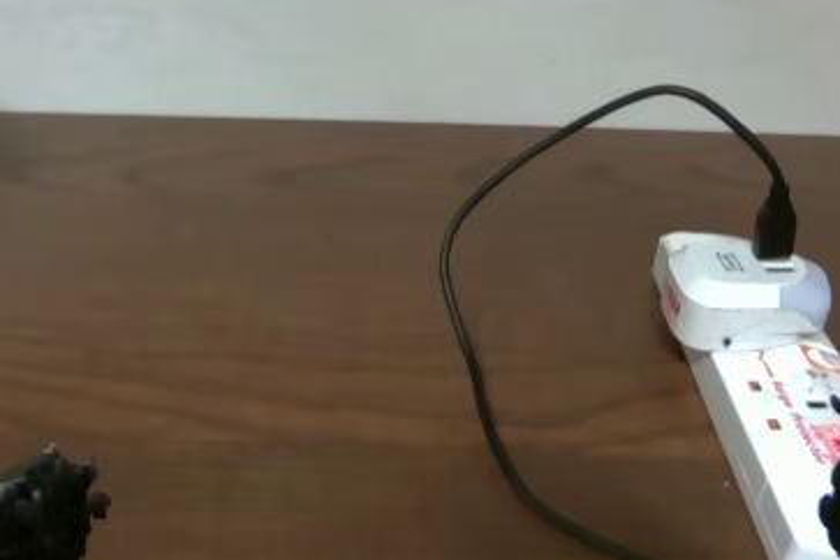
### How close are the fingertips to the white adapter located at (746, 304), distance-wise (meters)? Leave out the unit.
0.271

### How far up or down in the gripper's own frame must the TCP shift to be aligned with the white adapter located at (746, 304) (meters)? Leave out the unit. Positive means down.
0.091

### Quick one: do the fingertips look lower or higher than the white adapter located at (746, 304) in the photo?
lower

